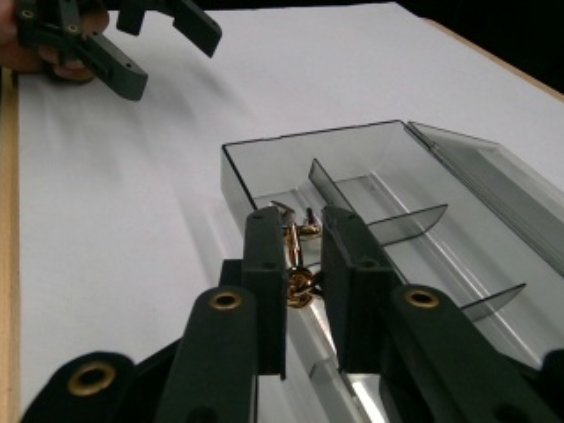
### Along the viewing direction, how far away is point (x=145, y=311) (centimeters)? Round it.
Around 18 centimeters.

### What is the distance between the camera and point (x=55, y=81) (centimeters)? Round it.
Maybe 31 centimeters.

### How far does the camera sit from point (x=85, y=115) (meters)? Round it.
It's roughly 0.28 meters from the lens.

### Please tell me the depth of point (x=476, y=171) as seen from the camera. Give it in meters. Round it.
0.30 meters, roughly.

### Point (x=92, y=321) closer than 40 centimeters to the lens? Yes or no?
Yes

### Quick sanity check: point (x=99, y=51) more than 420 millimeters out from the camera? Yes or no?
No

